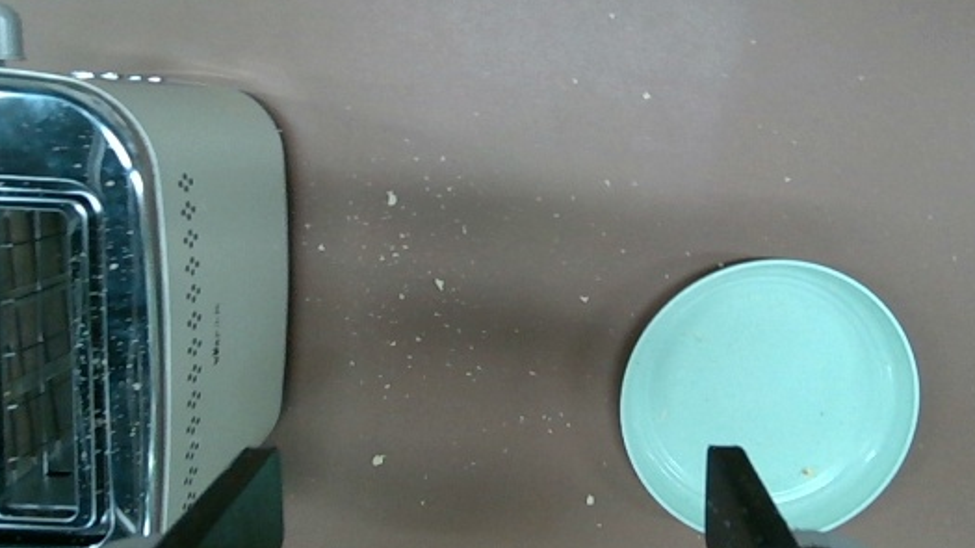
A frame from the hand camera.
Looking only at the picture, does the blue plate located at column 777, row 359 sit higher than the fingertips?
yes

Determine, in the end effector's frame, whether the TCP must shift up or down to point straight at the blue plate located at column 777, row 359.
down

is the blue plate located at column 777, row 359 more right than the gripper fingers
yes

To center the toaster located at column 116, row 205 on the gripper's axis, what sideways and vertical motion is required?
16.5 centimetres left / 4.4 centimetres up

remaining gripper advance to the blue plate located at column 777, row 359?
32.2 centimetres

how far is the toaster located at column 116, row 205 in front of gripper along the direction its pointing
13.5 centimetres

